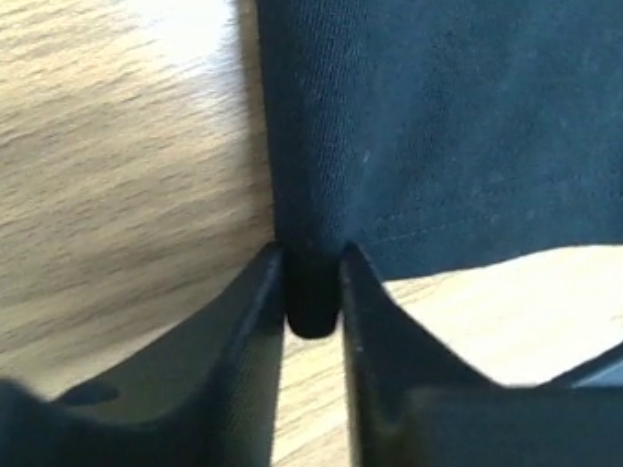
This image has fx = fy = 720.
Need to know the nearer one: pixel (532, 458) or pixel (8, 292).
pixel (532, 458)
What distance is pixel (156, 96) from the camera at?
approx. 12.1 cm
I need to know if pixel (196, 79) is closer than 20 cm to the camera. Reply YES or NO.
YES
Which is the more distant of pixel (222, 425) and pixel (521, 30)?
pixel (521, 30)
Looking at this photo, what's the depth of pixel (504, 315)?
approx. 20.3 cm
